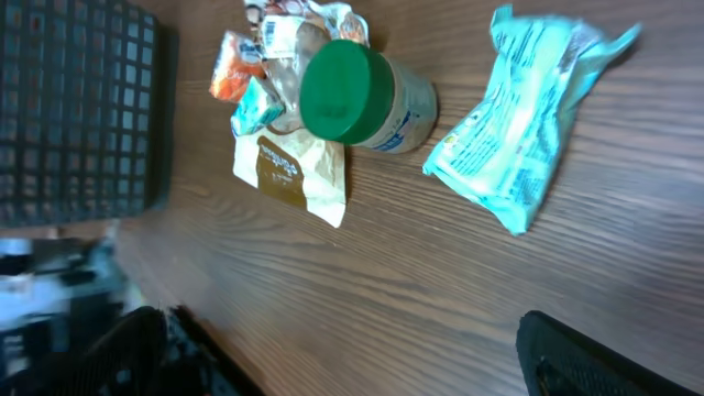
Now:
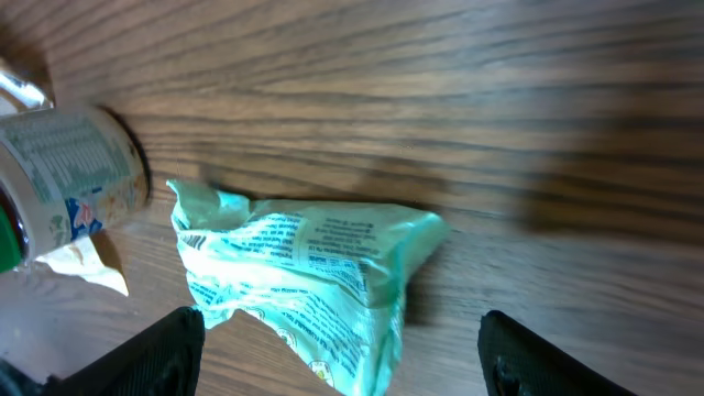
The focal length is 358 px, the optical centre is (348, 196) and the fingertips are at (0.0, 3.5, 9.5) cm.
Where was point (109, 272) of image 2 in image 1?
[338, 201]
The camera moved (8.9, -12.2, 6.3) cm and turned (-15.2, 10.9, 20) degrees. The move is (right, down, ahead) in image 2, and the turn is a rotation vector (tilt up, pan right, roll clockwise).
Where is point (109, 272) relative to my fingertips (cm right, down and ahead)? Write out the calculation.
Same point in image 1: (338, 201)
Lens distortion: small
Corrected for the turn = (338, 201) rotated by (15.2, -10.9, -20) degrees = (254, 120)
Disparity in y = 120 - 272 = -152 px
Pixels from centre = 120 - 196 = -76 px
Depth = (focal length · move down - pixels from centre · move ahead) / disparity = (358 · (-12.2) - (-76) · 6.3) / (-152) = (-4367.6 - (-478.8)) / (-152) = -3888.8 / (-152) = 25.6 cm
Right of the camera ≈ -17.3 cm
Down from the camera ≈ 5.5 cm
From the fingertips = (right, down, depth) - fingertips = (-17.3, 5.5, 25.6) - (0.0, 3.5, 9.5) = (-17.3, 2.0, 16.1) cm
Between the fingers? no
